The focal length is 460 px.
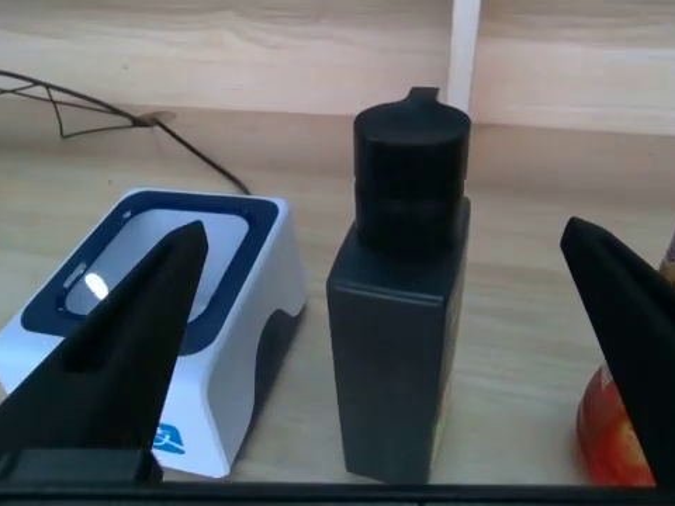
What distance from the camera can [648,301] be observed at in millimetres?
89

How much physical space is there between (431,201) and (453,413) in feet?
0.428

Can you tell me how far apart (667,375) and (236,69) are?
508 mm

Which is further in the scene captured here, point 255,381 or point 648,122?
point 648,122

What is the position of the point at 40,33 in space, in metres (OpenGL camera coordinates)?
(-0.343, 0.255, -0.547)

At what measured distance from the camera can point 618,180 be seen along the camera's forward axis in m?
0.347

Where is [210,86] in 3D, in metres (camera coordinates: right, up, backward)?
(-0.142, 0.188, -0.526)

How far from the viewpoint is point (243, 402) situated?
0.637ft

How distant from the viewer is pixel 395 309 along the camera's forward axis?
12.3cm

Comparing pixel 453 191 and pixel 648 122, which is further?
pixel 648 122

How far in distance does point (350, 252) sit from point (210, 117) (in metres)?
0.441

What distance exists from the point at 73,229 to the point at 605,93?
0.454 m

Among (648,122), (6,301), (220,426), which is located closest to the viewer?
(220,426)

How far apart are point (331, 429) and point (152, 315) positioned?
0.140 m

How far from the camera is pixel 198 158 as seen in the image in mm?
443

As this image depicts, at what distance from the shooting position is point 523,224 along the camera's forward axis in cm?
31.8

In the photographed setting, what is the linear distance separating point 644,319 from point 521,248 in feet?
0.729

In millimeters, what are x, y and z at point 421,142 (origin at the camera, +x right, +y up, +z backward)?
(21, 27, -113)

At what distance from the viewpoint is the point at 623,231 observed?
300 millimetres

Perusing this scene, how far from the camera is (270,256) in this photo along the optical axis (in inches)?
8.27

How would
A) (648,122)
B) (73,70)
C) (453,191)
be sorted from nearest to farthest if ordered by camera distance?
1. (453,191)
2. (648,122)
3. (73,70)

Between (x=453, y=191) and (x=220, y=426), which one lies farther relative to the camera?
(x=220, y=426)

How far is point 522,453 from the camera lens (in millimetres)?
194
